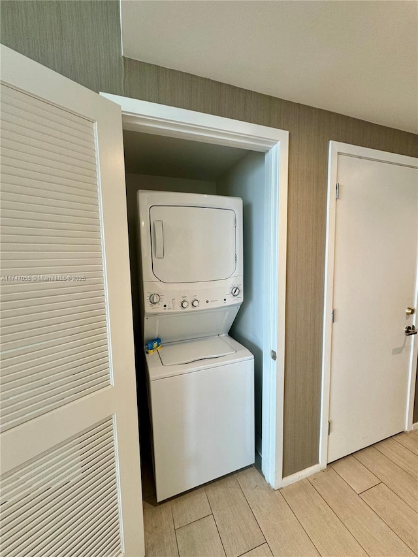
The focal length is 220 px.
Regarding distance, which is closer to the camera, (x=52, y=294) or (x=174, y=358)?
(x=52, y=294)

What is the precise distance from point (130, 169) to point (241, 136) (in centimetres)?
118

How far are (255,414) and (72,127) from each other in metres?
2.08

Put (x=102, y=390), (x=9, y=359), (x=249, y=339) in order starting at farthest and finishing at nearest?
(x=249, y=339) > (x=102, y=390) > (x=9, y=359)

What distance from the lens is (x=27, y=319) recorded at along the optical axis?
2.31 feet

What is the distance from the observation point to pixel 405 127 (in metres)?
1.45

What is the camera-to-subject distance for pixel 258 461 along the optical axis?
162 centimetres

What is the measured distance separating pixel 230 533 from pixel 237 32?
7.57ft

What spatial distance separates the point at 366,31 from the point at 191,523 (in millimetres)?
2419

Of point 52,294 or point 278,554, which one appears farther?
point 278,554

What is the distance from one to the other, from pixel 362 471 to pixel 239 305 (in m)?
1.42

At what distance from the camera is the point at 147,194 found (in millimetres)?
1253

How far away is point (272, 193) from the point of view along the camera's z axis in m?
1.25

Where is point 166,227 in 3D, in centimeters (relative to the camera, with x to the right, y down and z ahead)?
(-25, -30, 129)

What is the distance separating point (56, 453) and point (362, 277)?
1.84 m

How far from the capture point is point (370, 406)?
1.65 meters

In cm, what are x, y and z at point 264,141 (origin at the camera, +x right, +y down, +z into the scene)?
(29, -73, 117)

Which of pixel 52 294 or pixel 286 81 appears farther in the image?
pixel 286 81

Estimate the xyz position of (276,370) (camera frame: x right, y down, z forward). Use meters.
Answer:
(0.41, 0.55, 1.32)

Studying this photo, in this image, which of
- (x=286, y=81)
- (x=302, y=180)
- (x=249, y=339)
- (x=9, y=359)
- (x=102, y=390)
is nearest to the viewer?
(x=9, y=359)

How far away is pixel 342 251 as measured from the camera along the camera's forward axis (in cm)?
142

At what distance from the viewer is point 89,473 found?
87 cm

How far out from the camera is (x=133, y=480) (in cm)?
100
